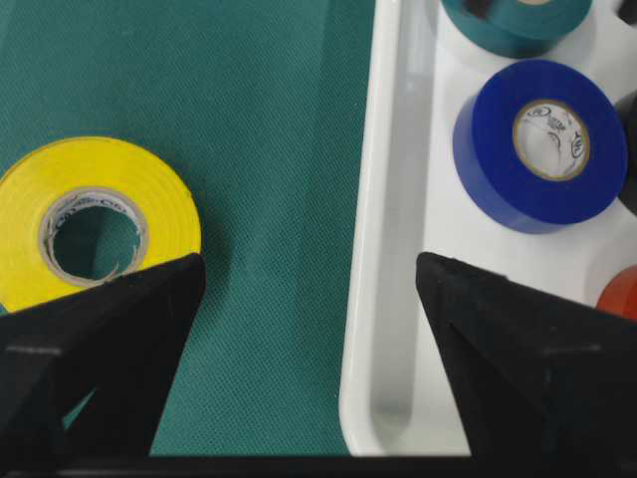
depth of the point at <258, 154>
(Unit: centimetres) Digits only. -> 26.7
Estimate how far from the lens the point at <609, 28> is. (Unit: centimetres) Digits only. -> 32.2
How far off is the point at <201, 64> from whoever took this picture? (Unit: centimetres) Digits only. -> 27.0
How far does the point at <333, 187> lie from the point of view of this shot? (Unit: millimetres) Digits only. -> 272
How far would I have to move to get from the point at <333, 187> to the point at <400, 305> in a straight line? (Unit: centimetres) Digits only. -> 5.6
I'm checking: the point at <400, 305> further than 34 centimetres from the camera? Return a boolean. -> False
